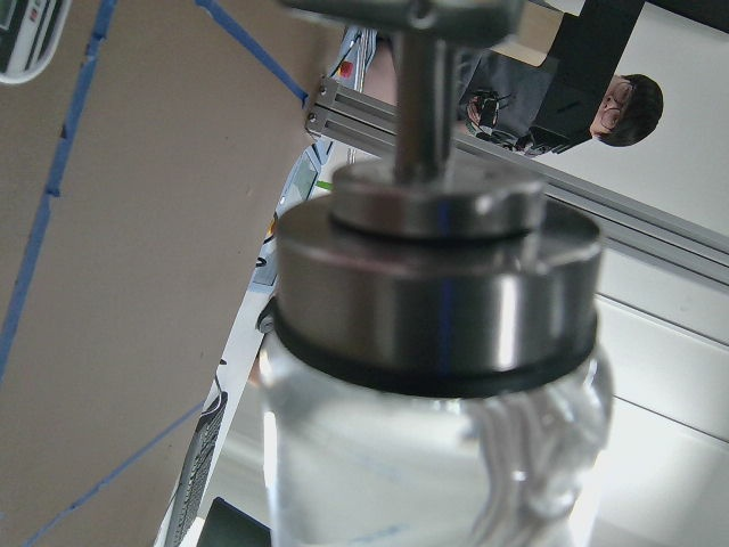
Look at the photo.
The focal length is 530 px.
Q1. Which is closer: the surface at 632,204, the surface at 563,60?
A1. the surface at 632,204

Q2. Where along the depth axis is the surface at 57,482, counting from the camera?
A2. approximately 15.3 in

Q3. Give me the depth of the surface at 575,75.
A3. approximately 46.1 in

